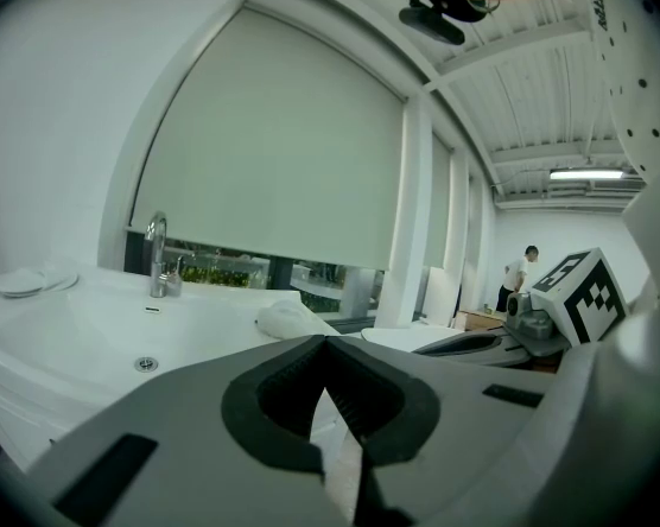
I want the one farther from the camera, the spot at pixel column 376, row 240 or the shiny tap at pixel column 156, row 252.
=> The spot at pixel column 376, row 240
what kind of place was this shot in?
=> indoor room with white walls
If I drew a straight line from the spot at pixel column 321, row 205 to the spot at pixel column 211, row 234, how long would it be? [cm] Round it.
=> Roughly 57 centimetres
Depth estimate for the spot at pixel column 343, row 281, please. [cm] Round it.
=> Roughly 170 centimetres
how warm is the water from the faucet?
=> Can't tell the water temperature from a photo.
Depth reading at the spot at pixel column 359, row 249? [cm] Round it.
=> Roughly 115 centimetres
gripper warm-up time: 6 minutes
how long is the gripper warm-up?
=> The gripper warm-up is 6 minutes.
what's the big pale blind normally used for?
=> blocking light and giving privacy
